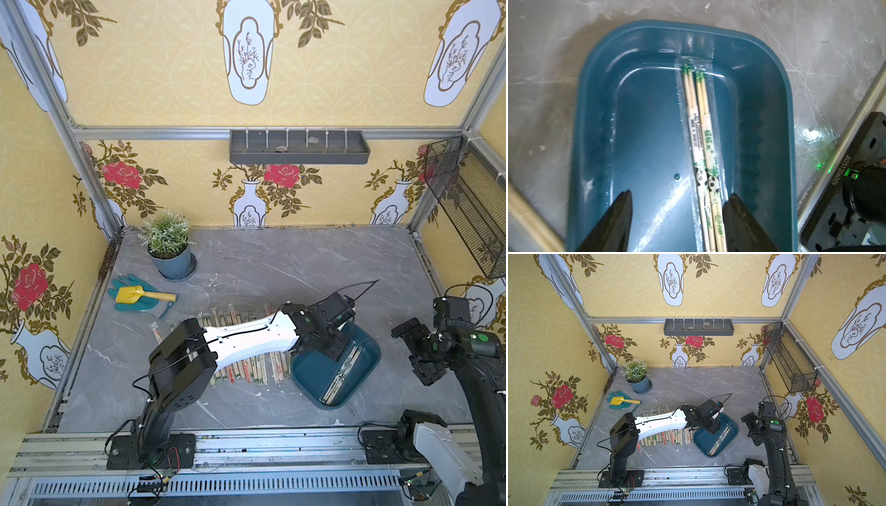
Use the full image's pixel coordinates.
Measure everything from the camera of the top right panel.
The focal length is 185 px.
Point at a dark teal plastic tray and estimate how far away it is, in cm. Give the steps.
Location: (592, 122)
Edge pixels: (572, 144), (794, 144)
Size in pixels = 794 - 572 = 222 px
Actual size ≈ 15.9 cm
Depth = focal length · actual size / size in pixels = 185 · 15.9 / 222 = 13.2 cm
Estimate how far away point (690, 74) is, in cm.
19.6
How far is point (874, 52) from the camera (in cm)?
26.7
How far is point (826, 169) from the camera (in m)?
0.231
